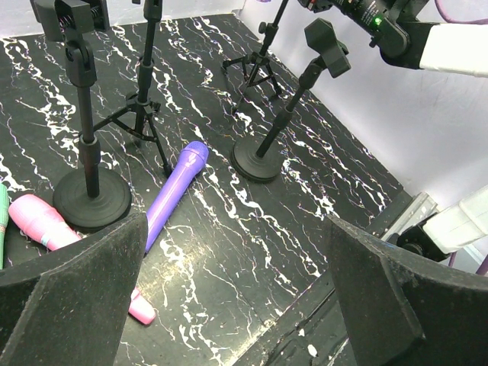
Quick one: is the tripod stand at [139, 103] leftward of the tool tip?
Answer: Yes
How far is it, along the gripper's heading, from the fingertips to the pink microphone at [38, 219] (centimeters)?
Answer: The along-axis distance from the fingertips to the pink microphone at [38, 219] works out to 12.8 cm.
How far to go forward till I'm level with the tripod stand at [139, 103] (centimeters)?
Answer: The axial distance from the jaws to the tripod stand at [139, 103] is 31.4 cm.
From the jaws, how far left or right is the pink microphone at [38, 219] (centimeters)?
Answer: Compared with the fingertips, the pink microphone at [38, 219] sits off to the side by 25.6 cm to the left.
